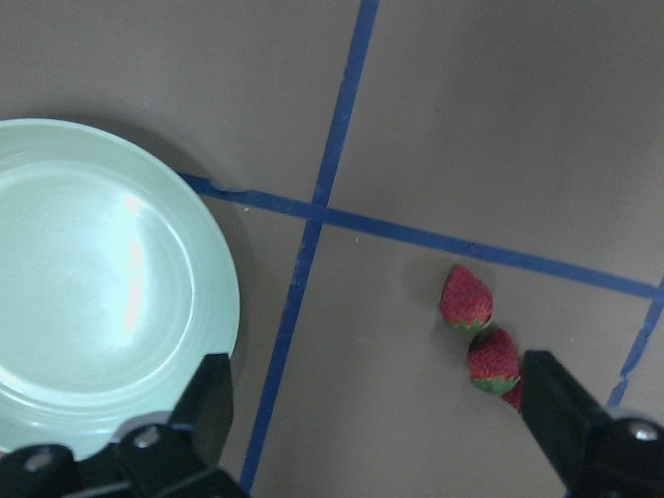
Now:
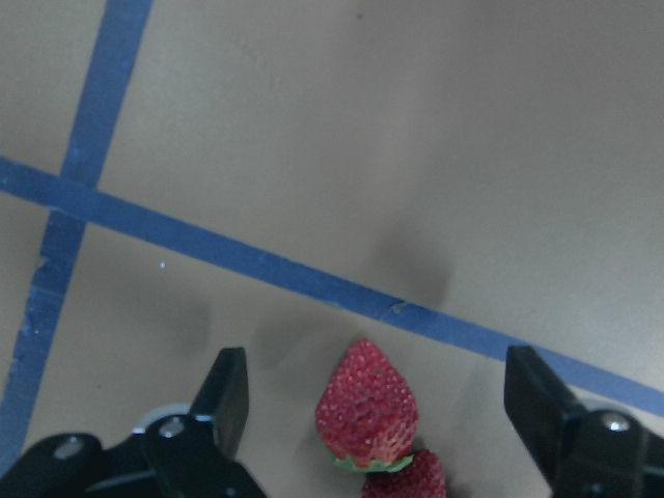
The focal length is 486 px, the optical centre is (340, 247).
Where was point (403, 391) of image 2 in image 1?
[482, 287]
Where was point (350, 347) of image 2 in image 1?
[452, 269]
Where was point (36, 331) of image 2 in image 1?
[298, 283]
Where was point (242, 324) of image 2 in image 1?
[396, 266]
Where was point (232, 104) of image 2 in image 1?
[385, 158]
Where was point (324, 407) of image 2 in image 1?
[444, 298]
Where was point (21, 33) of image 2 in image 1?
[296, 142]
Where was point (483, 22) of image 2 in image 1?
[492, 103]
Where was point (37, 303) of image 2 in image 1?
[299, 268]
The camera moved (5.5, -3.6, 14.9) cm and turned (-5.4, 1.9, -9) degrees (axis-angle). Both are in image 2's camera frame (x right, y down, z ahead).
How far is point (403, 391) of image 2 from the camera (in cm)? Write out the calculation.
Same point in image 1: (482, 287)
Lens distortion: small
Corrected for the turn = (482, 287) rotated by (5.4, -1.9, 9) degrees = (460, 261)
Disparity in y = 261 − 391 = -130 px
Pixels from centre = 261 − 247 = 14 px
Depth = (focal length × move down − pixels from centre × move ahead) ÷ disparity = (486 × (-3.6) − 14 × 14.9) ÷ (-130) = (-1749.6 − 208.6) ÷ (-130) = -1958.2 ÷ (-130) = 15.1 cm
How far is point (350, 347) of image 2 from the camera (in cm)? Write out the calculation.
Same point in image 1: (452, 269)
Lens distortion: small
Corrected for the turn = (452, 269) rotated by (5.4, -1.9, 9) degrees = (434, 239)
Disparity in y = 239 − 347 = -108 px
Pixels from centre = 239 − 247 = -8 px
Depth = (focal length × move down − pixels from centre × move ahead) ÷ disparity = (486 × (-3.6) − (-8) × 14.9) ÷ (-108) = (-1749.6 − (-119.2)) ÷ (-108) = -1630.4 ÷ (-108) = 15.1 cm
